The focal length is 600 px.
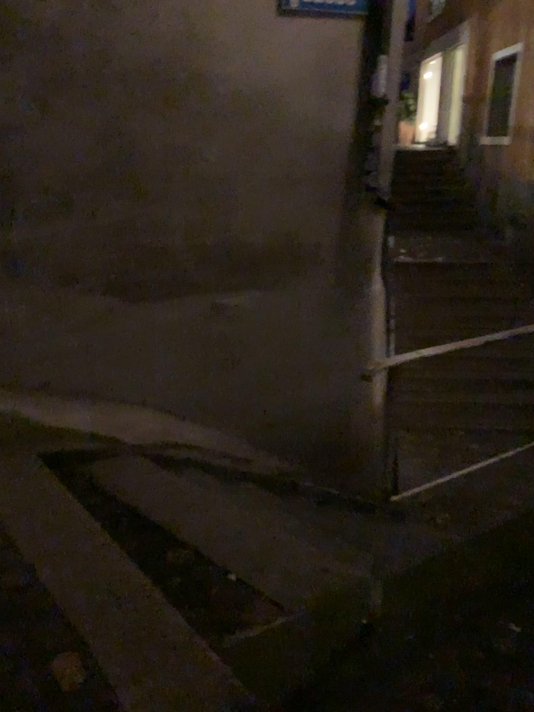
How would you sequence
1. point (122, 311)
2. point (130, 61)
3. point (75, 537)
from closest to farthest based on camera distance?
point (75, 537) → point (130, 61) → point (122, 311)

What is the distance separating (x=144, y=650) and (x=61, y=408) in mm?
1879

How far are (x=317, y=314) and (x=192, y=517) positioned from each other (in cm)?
163

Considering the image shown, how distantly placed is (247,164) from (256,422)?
1.57m

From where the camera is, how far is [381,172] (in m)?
3.43

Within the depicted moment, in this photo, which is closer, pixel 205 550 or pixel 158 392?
pixel 205 550

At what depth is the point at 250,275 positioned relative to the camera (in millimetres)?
3453

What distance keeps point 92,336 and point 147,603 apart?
1850mm

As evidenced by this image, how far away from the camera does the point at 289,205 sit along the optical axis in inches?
133

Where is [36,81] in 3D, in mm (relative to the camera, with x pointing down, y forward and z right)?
(-1270, 2832, -1090)

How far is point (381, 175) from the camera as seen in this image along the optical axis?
3439 millimetres

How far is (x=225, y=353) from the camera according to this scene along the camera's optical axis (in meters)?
3.57

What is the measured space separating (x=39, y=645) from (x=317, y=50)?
2907mm

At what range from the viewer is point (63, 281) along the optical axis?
3.19 metres

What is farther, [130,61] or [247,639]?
[130,61]

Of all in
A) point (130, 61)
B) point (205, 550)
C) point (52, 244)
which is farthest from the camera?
point (52, 244)

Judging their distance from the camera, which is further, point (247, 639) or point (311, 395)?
point (311, 395)

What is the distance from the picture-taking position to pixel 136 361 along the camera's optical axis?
11.3 ft

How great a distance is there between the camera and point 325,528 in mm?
2846

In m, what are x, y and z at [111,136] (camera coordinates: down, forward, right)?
(-1.06, 2.99, -0.78)

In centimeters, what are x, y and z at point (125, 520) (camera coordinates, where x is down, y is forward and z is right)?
(69, 240, -57)

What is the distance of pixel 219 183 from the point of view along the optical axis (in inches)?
127

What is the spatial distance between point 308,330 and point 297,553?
168 centimetres
